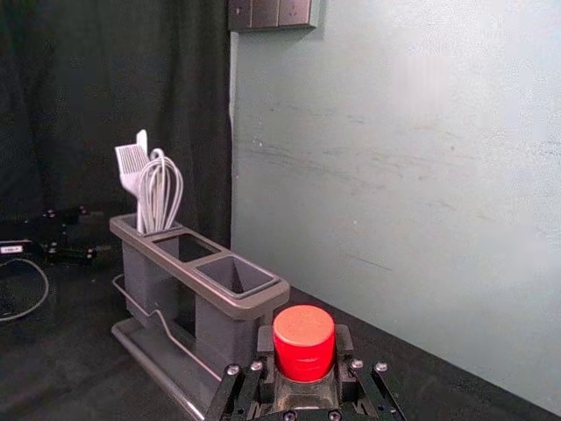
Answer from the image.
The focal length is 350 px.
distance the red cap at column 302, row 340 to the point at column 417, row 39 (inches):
28.1
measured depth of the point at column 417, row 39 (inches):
26.4
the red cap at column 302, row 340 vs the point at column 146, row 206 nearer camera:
red cap at column 302, row 340
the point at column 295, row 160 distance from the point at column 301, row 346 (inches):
31.7
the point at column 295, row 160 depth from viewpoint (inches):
35.8
